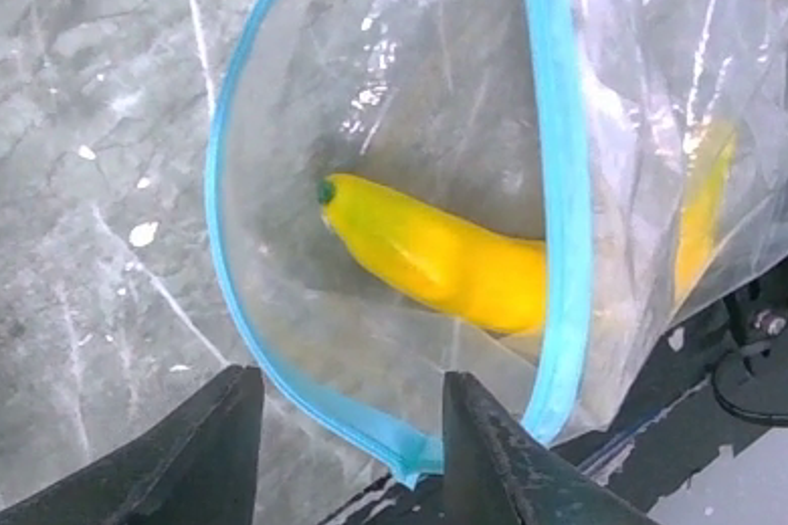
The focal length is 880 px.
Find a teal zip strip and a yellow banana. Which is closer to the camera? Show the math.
Teal zip strip: at (562, 122), depth ≈ 15.6 cm
Yellow banana: at (467, 271), depth ≈ 27.0 cm
Comparison: 15.6 < 27.0
Answer: teal zip strip
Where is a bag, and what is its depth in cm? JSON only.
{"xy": [510, 55], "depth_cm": 28.7}
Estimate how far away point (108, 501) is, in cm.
8.6
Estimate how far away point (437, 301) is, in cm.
27.4
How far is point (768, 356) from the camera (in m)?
0.398
